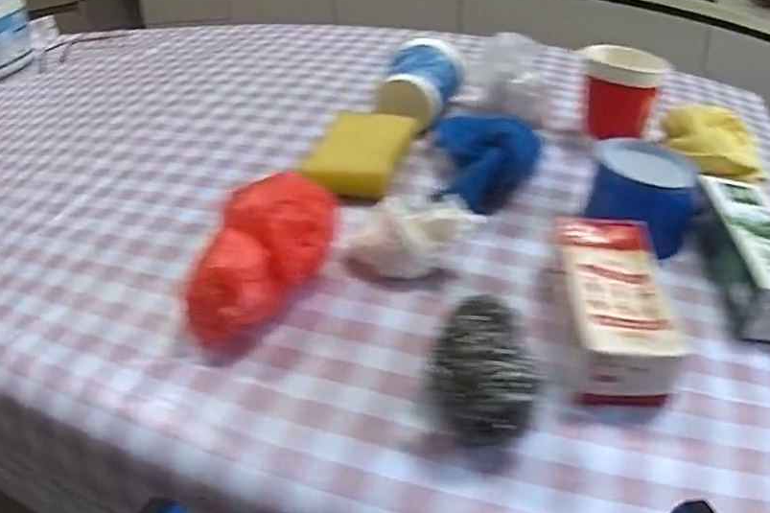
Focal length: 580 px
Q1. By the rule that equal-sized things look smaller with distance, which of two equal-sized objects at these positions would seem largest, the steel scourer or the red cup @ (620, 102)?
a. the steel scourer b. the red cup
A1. a

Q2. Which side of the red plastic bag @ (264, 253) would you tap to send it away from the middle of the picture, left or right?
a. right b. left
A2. a

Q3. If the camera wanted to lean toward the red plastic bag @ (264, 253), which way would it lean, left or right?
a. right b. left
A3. b

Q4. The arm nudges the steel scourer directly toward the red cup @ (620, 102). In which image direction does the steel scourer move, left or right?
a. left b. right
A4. b

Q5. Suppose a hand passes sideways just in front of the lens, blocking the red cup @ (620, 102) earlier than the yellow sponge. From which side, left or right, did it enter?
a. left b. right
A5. b

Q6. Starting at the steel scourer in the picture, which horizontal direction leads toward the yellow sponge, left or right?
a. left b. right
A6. a

